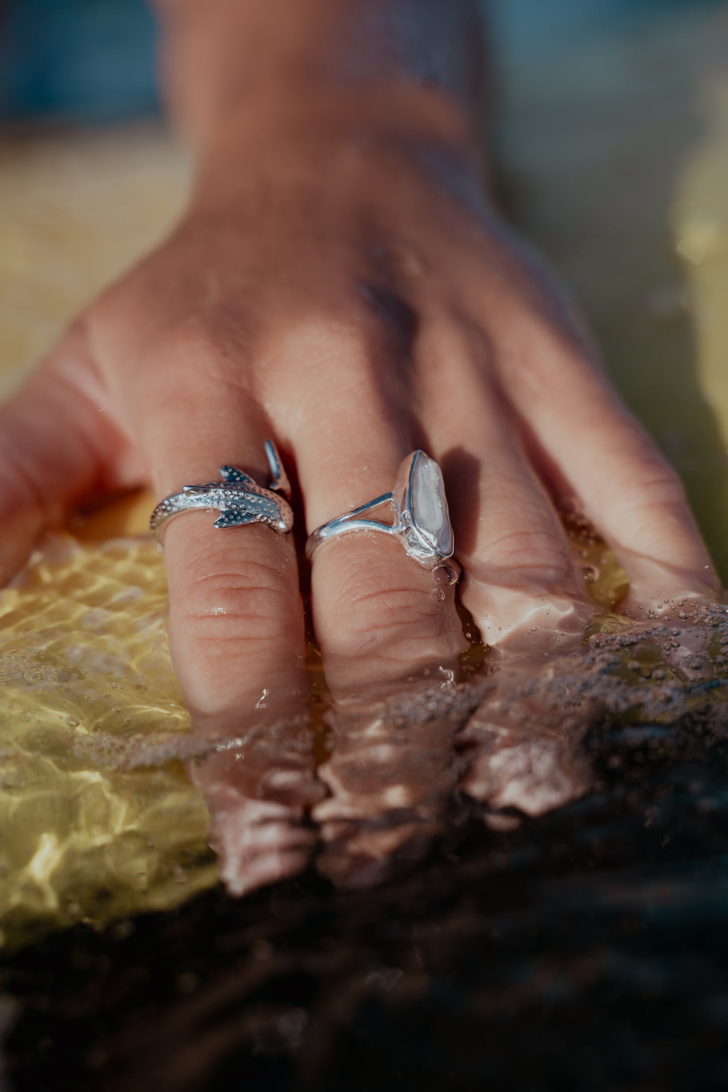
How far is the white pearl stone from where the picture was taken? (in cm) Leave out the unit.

15.8

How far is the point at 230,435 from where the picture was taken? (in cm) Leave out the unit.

17.2

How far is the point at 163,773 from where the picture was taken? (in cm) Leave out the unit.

14.7

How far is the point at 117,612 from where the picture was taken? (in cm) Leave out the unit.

17.7

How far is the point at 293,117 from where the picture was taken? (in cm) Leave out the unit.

23.2

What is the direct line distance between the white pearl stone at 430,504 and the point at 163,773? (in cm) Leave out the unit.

5.1

